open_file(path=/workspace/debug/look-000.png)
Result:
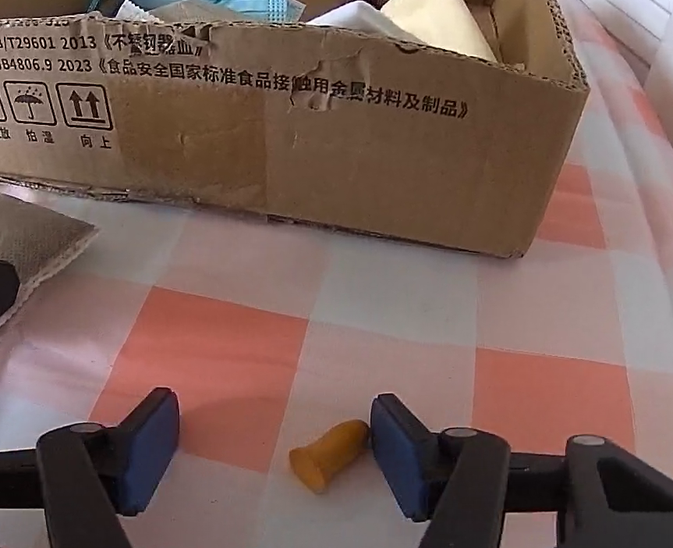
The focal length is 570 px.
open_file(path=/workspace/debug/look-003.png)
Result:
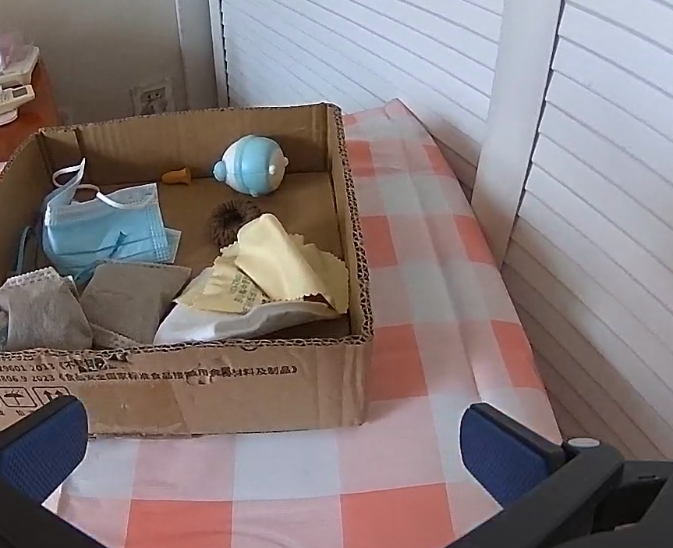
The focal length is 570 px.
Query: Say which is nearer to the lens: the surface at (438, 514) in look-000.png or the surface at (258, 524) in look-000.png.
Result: surface at (438, 514) in look-000.png
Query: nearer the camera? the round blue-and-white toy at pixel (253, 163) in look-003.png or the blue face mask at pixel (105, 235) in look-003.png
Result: blue face mask
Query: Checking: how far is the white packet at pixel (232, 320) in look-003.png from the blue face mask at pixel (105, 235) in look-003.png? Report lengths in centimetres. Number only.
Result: 15.6
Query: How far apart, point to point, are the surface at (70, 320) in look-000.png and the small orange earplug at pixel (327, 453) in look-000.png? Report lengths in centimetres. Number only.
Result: 9.7
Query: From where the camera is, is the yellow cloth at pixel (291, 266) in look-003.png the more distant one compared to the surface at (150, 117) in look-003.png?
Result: no
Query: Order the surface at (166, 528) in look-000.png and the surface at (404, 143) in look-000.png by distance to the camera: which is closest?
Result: surface at (166, 528) in look-000.png
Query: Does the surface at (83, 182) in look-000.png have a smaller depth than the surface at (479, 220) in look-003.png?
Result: yes
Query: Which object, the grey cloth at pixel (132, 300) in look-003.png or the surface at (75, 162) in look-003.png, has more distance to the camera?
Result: surface at (75, 162) in look-003.png
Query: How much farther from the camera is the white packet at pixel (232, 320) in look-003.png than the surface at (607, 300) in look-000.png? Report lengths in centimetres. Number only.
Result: 6.3
